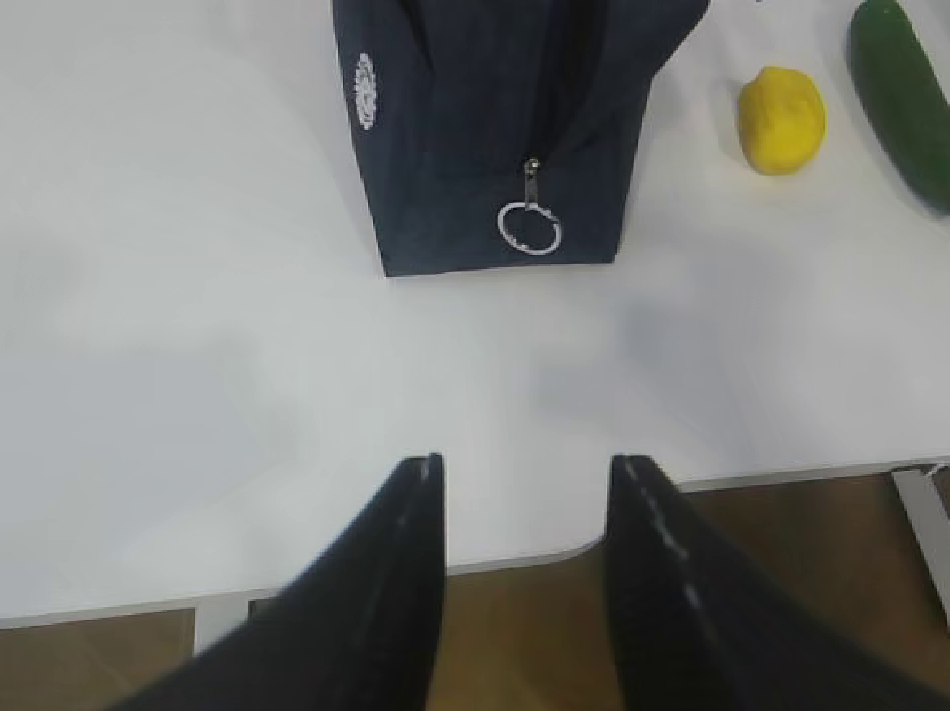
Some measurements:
Operator: Locate the cucumber with one point.
Robot: x=917, y=104
Operator: As viewed from the wrist camera, by how much is the lunch bag @ x=497, y=101 above or below the gripper's line? Write numbers in words.
Robot: up: four centimetres
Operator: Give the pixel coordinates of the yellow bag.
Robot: not in this picture
Operator: Give the pixel coordinates of the lemon.
Robot: x=780, y=117
